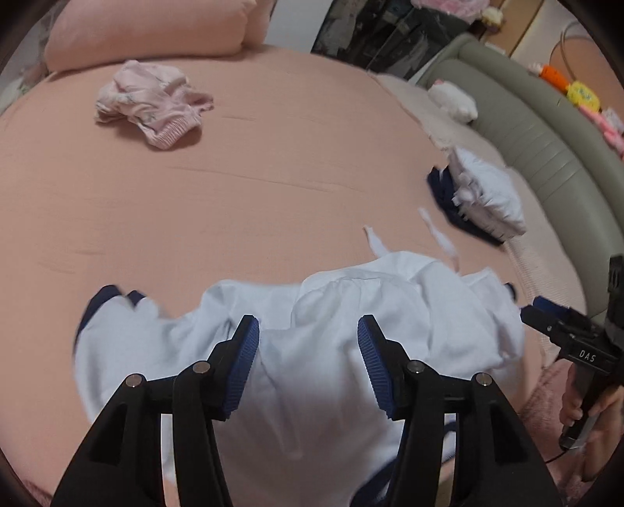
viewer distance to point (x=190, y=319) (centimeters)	15.8
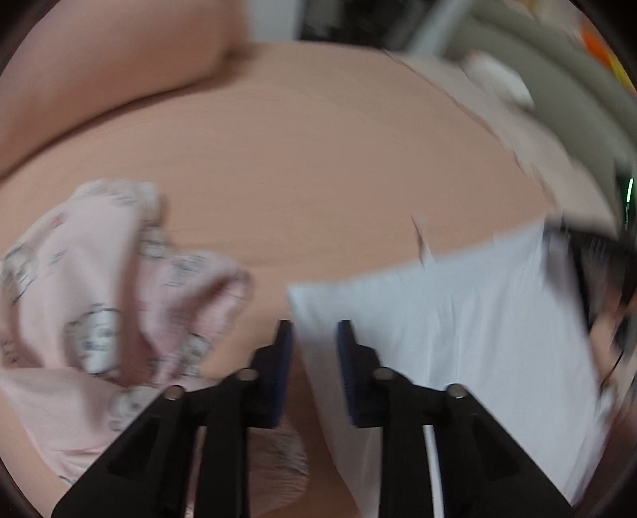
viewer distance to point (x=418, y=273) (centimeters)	11.4
